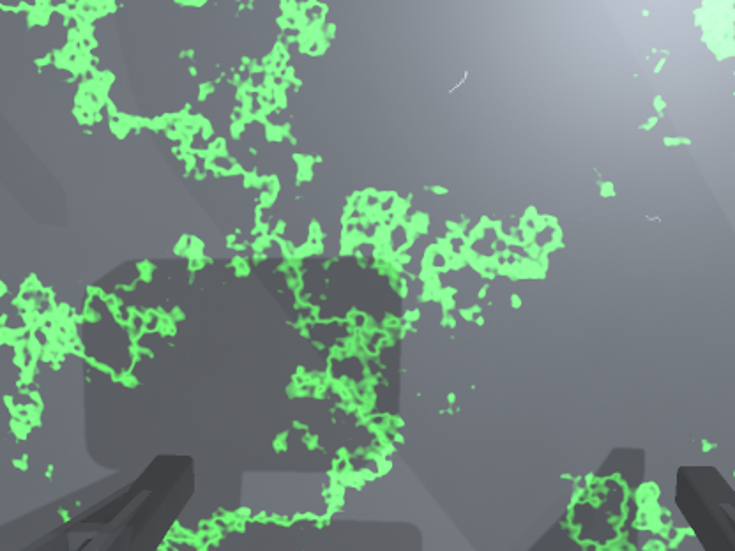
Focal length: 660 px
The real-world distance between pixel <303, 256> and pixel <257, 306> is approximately 1.6 cm.
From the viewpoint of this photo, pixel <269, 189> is 15.1 cm away.
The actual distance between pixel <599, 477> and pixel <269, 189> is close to 10.1 cm.
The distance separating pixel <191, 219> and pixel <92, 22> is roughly 4.9 cm.
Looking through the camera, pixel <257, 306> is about 15.7 cm away.
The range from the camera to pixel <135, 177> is 15.5 cm.
